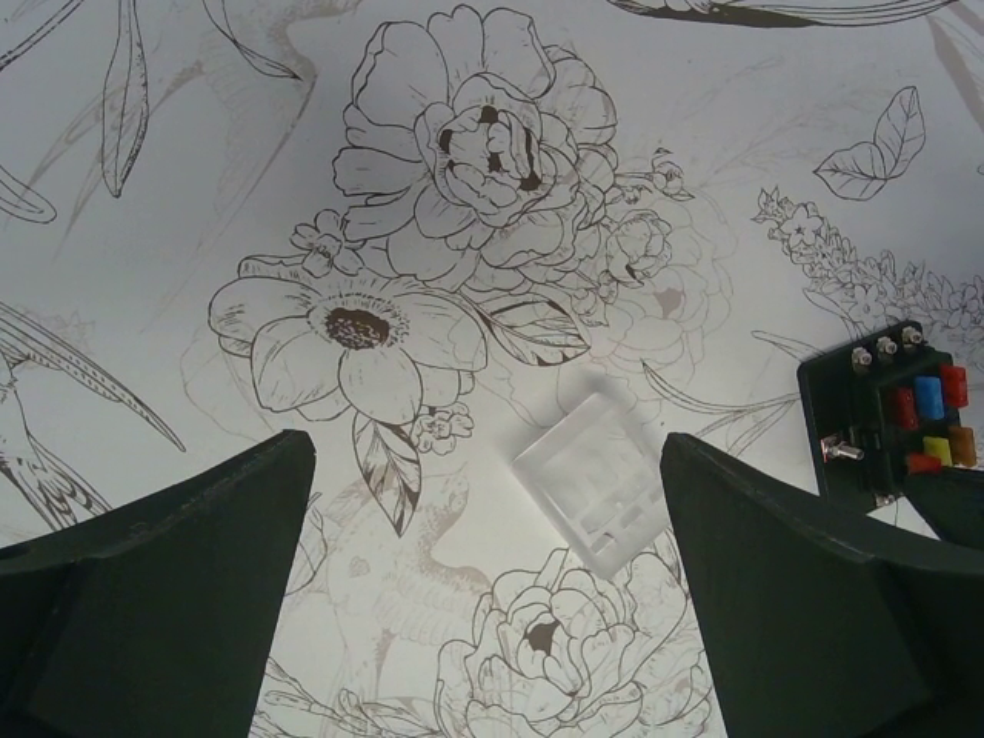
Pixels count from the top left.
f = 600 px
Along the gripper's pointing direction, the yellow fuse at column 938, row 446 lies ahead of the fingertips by 0.063 m.
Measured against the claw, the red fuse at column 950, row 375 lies right.
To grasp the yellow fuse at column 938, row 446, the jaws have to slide right.
